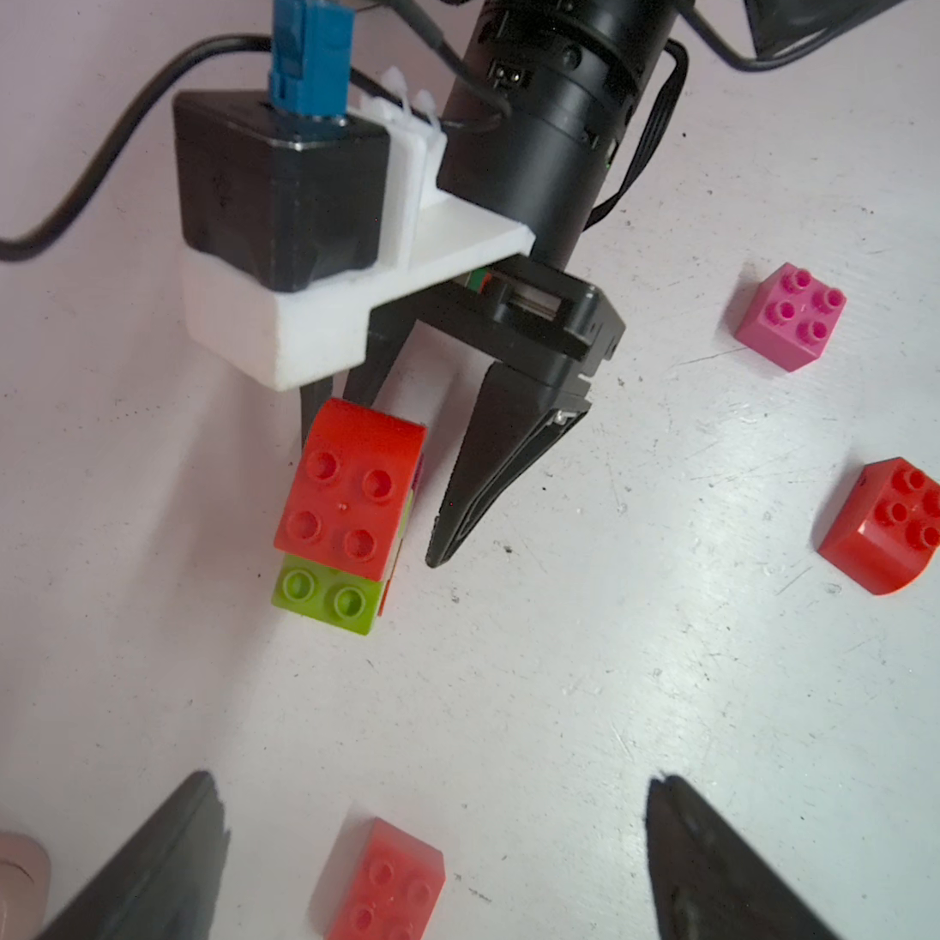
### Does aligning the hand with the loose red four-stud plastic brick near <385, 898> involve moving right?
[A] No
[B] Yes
A

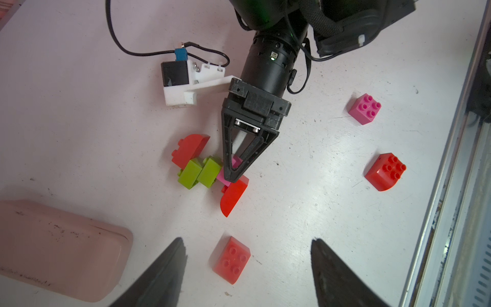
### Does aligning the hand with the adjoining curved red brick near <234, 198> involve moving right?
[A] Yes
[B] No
B

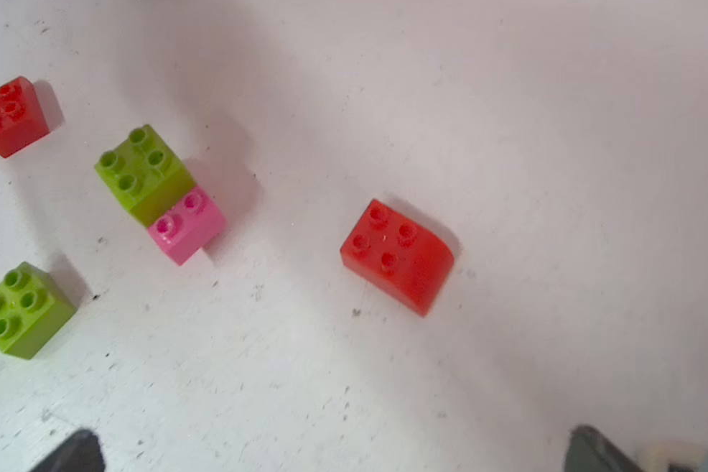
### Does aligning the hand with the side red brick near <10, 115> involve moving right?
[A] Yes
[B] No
B

